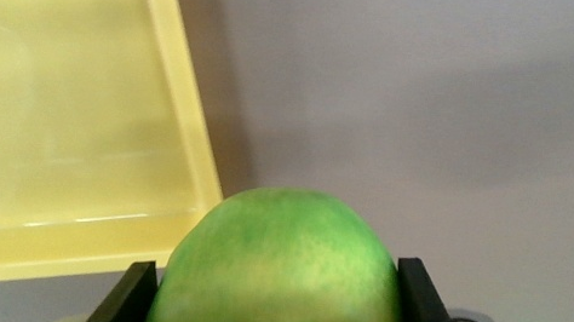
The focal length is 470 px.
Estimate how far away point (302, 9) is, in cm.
27.5
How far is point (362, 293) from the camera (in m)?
0.124
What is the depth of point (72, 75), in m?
0.289
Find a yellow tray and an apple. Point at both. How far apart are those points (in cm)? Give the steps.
Yellow tray: at (67, 160), depth: about 31.5 cm
Apple: at (276, 299), depth: about 11.5 cm
Difference in the image plane: about 15.5 cm
Depth difference = 31.5 - 11.5 = 20.0 cm
Straight-line distance = sqrt(difference in the image plane^2 + depth difference^2) = sqrt(15.5^2 + 20.0^2) = 25.3 cm
